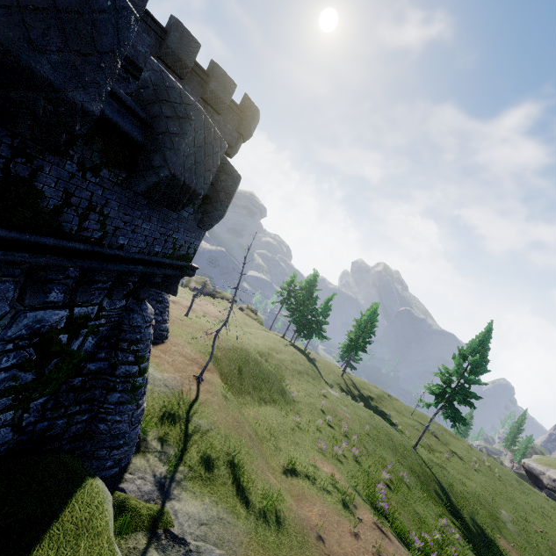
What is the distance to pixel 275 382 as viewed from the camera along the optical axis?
2338cm

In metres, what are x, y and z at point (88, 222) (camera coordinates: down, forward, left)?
(-0.94, 4.80, 3.23)

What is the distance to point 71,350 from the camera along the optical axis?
657 cm

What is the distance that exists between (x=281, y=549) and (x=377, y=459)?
14829 millimetres

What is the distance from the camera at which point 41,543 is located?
5.25 meters

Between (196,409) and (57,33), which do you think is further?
(196,409)

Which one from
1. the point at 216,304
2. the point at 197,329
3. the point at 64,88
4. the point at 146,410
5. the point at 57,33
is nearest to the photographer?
the point at 57,33

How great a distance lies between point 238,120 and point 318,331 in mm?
34286

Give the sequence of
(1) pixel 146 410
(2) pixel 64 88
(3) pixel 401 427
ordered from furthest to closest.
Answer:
(3) pixel 401 427 → (1) pixel 146 410 → (2) pixel 64 88

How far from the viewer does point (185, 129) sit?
4988 mm

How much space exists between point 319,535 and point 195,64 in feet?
70.9

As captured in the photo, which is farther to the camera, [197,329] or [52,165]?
[197,329]

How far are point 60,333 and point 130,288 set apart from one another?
6.17 feet

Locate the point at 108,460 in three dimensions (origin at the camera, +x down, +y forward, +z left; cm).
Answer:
(518, 795, 481)

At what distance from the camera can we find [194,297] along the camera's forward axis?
1107 inches

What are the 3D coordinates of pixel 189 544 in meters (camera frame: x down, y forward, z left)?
(7.47, 7.85, 2.49)

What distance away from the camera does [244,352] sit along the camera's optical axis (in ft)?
76.7

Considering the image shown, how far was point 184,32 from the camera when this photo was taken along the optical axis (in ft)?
42.8

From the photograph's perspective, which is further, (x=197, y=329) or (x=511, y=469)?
(x=511, y=469)

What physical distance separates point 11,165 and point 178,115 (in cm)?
264

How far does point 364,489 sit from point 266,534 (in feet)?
26.6

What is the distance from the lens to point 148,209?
19.7ft

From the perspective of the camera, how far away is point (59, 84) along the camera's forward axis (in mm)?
2873
